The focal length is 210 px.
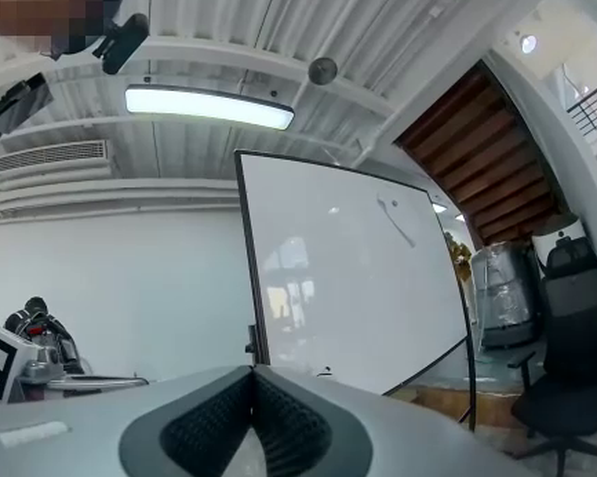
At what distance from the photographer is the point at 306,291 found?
1.961 feet

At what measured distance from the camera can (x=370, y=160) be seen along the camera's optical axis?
266.4 cm

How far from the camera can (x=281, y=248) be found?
0.614 metres

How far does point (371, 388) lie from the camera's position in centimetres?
57.8

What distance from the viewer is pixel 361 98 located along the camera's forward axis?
1.736 meters

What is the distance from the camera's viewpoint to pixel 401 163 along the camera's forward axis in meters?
2.600

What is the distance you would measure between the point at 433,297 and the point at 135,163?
2.855m

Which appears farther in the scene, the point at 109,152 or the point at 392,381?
the point at 109,152

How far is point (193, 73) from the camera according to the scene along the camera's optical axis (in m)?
1.278

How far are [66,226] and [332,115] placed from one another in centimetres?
325.7

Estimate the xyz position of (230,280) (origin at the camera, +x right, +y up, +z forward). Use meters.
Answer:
(-0.793, -0.495, 2.330)

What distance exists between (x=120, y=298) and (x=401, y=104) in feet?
11.214

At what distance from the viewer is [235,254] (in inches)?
97.97

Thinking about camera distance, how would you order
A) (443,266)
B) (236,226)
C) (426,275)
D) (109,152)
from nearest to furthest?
(426,275) < (443,266) < (109,152) < (236,226)

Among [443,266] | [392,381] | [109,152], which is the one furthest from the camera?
[109,152]

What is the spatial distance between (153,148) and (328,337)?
92.69 inches

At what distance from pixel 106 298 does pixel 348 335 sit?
2348 mm

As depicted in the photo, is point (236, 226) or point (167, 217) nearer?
point (167, 217)

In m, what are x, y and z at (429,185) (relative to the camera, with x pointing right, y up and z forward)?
(2.338, 0.963, 3.551)

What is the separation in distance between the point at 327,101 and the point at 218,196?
1.530m

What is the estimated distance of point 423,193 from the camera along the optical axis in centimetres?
128.7

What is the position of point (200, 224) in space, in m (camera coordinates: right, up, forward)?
(-1.215, 0.205, 2.420)

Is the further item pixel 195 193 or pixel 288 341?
pixel 195 193
